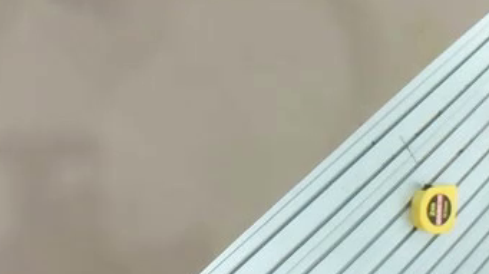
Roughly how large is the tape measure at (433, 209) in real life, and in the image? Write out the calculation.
Physical size ≈ 5.7 cm
Edge pixels: (433, 185), (433, 233)
Size in pixels = 233 − 185 = 48 px
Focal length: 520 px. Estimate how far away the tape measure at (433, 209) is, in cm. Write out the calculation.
Depth = focal length × physical size ÷ size in pixels = 520 × 5.7 ÷ 48 = 61.8 cm
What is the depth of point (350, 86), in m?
0.421
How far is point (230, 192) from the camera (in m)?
0.389
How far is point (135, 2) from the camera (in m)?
0.344
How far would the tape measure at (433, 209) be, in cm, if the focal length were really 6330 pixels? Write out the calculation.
Depth = focal length × physical size ÷ size in pixels = 6330 × 5.7 ÷ 48 = 751.7 cm
